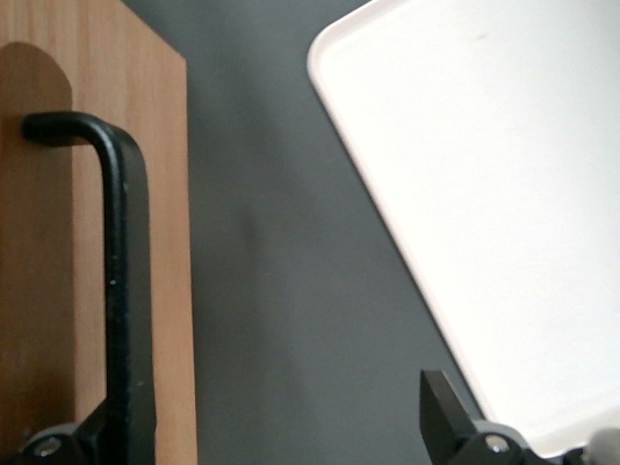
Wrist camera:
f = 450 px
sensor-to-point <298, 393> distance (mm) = 383
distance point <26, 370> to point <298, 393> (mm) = 283
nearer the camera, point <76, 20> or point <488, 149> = point <76, 20>
